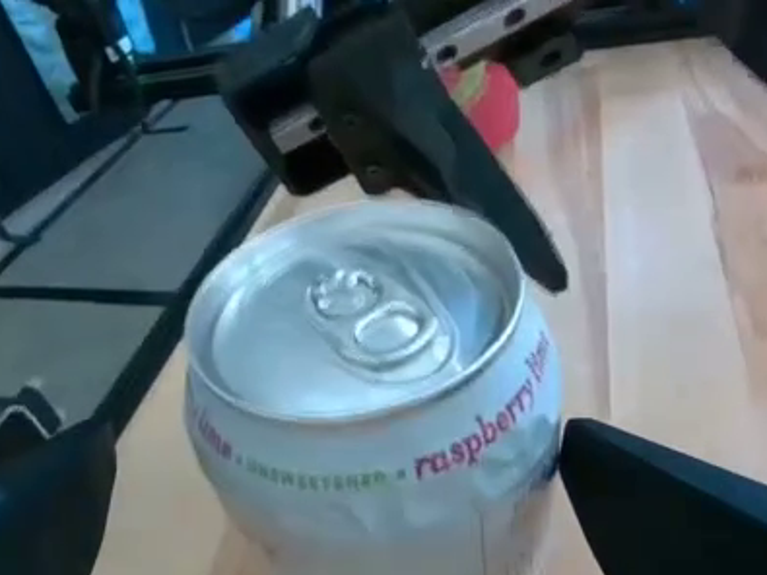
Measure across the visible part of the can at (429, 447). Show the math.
True size: about 6.0 cm
Edges: (193, 447), (560, 447)
Apparent size = 560 - 193 = 367 px
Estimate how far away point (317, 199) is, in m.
0.373
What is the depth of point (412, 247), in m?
0.112
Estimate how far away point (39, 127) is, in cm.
244.1
